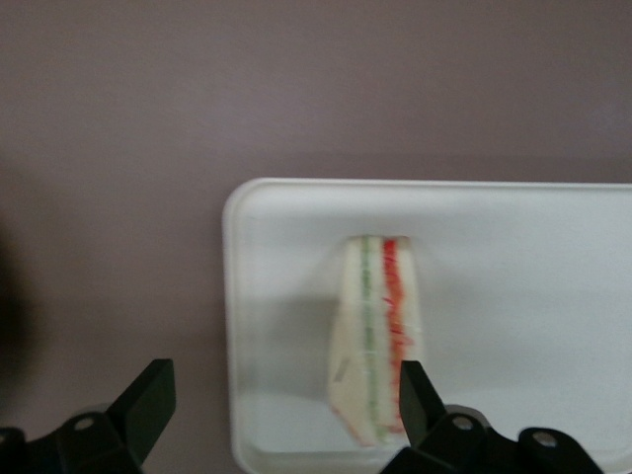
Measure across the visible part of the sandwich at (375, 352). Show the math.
Physical span ~ 15.2 cm
Endpoints: (366, 445), (387, 237)
Span in the image = sqrt((387 - 366)**2 + (445 - 237)**2) = 209 px
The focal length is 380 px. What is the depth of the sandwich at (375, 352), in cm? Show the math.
Distance = focal length * physical span / span in the image = 380 * 15.2 / 209 = 27.6 cm
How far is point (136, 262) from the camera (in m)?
0.312
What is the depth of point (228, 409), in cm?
34.1
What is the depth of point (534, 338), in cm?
33.2
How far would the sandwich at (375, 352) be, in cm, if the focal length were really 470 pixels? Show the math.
Distance = focal length * physical span / span in the image = 470 * 15.2 / 209 = 34.2 cm
